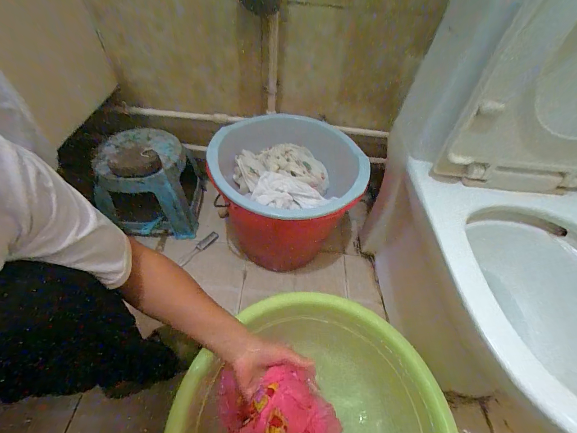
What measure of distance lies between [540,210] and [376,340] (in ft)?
1.327

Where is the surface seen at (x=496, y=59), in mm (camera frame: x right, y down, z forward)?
(294, -221, 373)

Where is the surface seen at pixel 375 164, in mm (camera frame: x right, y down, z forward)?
(288, -170, 870)

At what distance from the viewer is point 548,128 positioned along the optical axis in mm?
422

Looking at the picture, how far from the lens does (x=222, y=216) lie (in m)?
0.876

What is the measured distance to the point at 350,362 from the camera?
0.555 meters

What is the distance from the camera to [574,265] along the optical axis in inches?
18.78

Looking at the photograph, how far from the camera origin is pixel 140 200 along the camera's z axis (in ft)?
2.346

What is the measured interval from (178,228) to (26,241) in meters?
0.602

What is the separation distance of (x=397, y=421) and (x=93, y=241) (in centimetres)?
58.8

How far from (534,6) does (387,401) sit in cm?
65.7

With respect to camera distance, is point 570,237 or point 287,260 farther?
point 287,260

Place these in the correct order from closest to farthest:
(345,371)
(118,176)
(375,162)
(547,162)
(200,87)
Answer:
(547,162)
(345,371)
(118,176)
(200,87)
(375,162)

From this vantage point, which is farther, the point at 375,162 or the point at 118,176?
the point at 375,162

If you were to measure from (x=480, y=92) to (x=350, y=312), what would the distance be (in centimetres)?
44.3

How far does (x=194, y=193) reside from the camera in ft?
2.649

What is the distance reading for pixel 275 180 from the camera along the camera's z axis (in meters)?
0.610

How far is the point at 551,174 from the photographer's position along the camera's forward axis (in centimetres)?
48.1

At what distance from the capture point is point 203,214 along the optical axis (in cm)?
87.3

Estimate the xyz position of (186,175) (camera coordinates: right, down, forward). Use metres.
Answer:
(-0.297, -0.119, 0.767)

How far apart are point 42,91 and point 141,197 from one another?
41.9cm

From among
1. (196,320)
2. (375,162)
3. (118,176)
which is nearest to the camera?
(196,320)

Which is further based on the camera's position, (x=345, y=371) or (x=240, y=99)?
(x=240, y=99)
